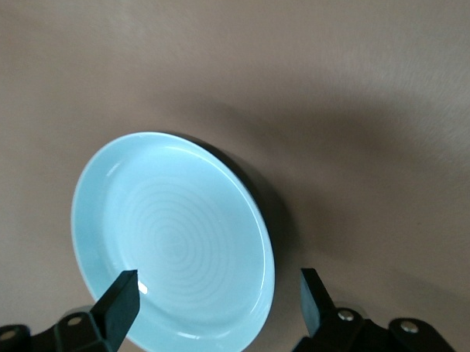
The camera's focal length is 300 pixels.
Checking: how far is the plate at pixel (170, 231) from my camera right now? 241 mm
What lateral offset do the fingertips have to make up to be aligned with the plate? left 43 mm
